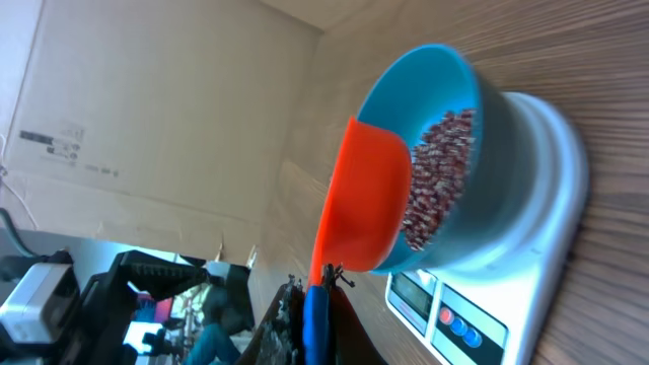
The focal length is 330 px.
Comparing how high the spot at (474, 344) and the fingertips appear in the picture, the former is lower.
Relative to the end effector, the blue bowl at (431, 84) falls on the right.
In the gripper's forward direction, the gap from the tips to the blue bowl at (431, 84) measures 20.8 centimeters.
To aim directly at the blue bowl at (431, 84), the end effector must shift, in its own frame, up.
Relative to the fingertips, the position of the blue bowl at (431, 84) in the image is higher.
